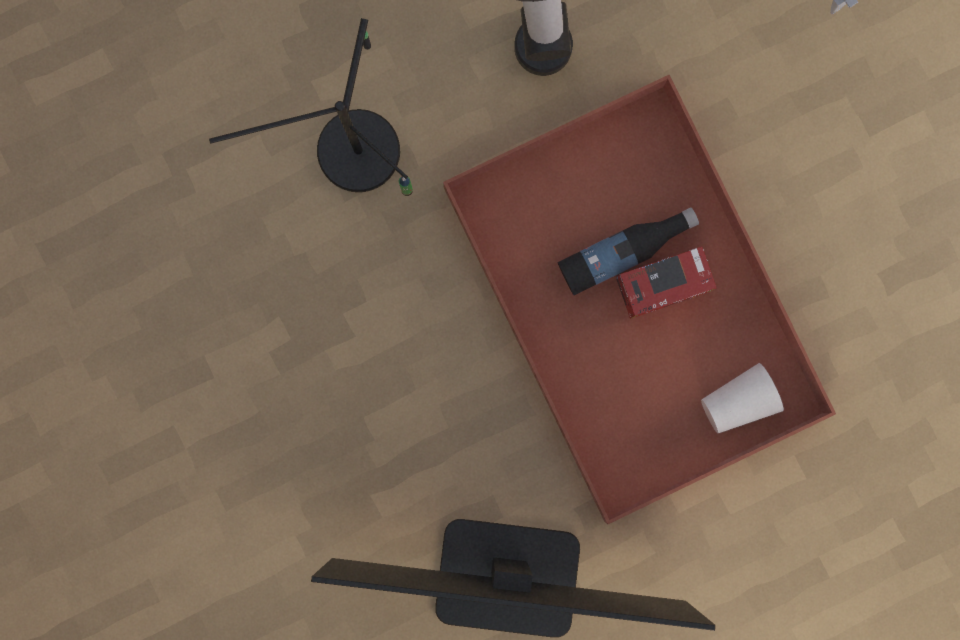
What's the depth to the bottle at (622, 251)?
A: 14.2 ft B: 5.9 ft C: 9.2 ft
C
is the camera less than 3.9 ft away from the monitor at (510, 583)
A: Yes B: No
B
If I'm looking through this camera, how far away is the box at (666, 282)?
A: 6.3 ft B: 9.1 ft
B
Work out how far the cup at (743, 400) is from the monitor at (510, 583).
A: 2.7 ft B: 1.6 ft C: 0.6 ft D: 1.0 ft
B
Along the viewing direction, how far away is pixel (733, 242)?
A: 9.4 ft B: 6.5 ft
A
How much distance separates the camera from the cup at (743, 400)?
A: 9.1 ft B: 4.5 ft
A
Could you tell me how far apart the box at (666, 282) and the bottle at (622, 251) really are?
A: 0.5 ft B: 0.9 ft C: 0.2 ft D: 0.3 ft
D
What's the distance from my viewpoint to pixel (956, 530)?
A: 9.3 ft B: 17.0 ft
A
